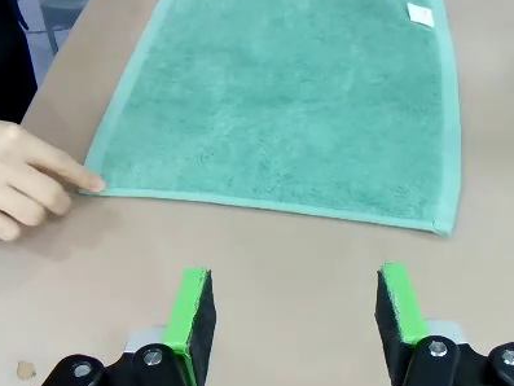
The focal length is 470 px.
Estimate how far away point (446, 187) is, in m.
0.408
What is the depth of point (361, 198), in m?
0.402
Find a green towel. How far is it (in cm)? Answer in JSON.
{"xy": [280, 90], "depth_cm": 46.1}
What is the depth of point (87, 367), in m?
0.095
